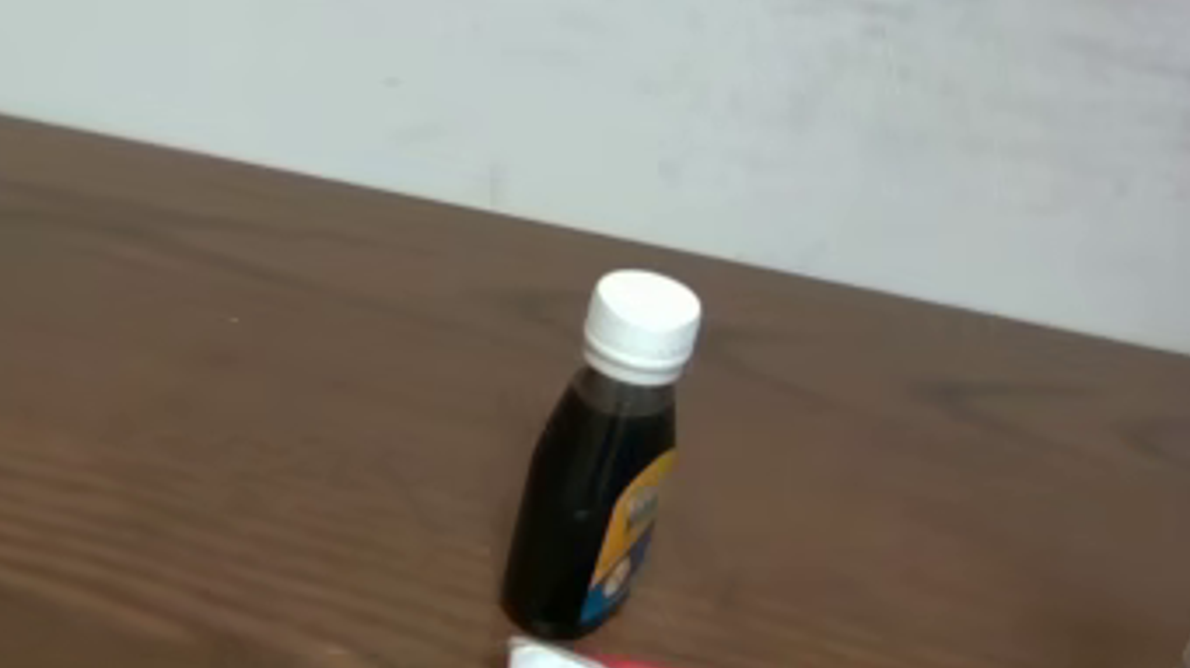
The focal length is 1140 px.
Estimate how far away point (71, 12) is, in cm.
59.1
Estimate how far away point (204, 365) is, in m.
0.453
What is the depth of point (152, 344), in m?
0.460
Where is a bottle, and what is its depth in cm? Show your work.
Location: (600, 463)
Opposite edges: (539, 437), (666, 476)
Size in pixels = sqrt((666 - 539)^2 + (476 - 437)^2) = 133 px
True size ≈ 3.8 cm
Depth = focal length * true size / size in pixels = 1140 * 3.8 / 133 = 32.6 cm
